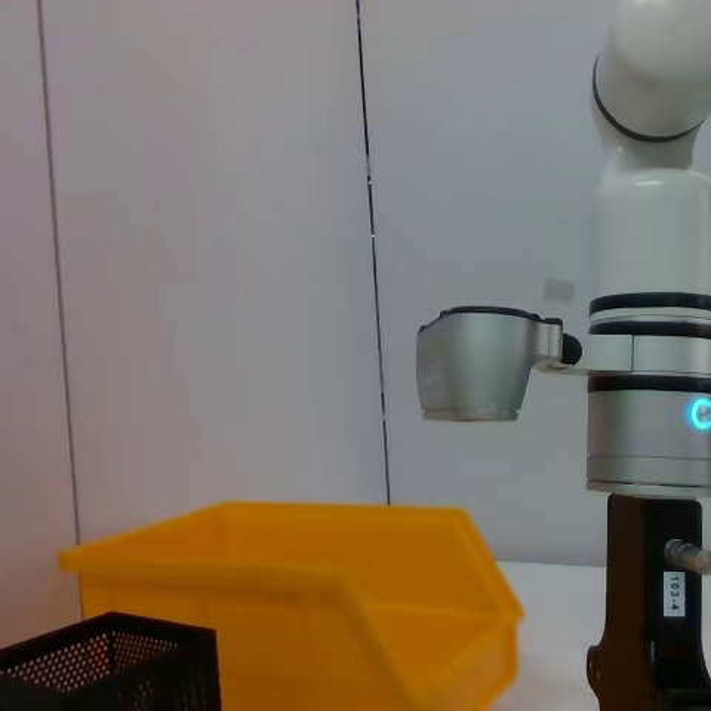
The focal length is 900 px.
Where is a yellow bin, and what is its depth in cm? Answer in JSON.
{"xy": [344, 608], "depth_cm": 41.9}
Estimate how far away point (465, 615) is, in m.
0.532
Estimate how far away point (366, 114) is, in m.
0.939
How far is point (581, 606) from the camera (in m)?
0.705
